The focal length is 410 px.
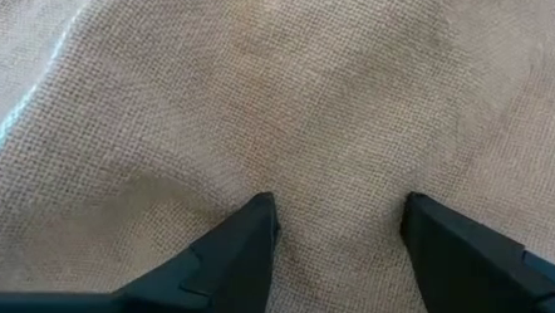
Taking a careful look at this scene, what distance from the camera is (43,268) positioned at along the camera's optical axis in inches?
3.87

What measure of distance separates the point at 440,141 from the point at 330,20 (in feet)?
0.14

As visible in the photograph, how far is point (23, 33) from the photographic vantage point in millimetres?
111

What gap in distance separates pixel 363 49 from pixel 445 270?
0.06 m

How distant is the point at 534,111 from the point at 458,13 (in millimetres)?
37

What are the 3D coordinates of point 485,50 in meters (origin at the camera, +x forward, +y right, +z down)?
(0.108, 0.057, -0.029)

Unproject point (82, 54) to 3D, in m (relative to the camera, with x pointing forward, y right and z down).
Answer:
(0.093, -0.044, -0.023)

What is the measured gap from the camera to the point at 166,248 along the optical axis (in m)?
0.10

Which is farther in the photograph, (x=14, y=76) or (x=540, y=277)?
(x=14, y=76)

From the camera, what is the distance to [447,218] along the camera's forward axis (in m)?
0.09

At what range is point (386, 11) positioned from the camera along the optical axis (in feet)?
0.33

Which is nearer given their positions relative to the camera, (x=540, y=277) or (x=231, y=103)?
(x=540, y=277)

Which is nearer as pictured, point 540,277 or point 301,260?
point 540,277

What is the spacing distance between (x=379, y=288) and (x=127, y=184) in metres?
0.07

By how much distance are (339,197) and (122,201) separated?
0.05 m

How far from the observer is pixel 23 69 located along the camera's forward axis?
0.11m

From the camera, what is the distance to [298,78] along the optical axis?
0.10 metres

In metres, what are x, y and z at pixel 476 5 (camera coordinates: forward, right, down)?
(0.105, 0.053, -0.040)

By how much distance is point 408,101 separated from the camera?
104 mm

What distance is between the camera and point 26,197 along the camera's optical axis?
0.09 meters

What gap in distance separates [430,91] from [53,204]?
0.10 m
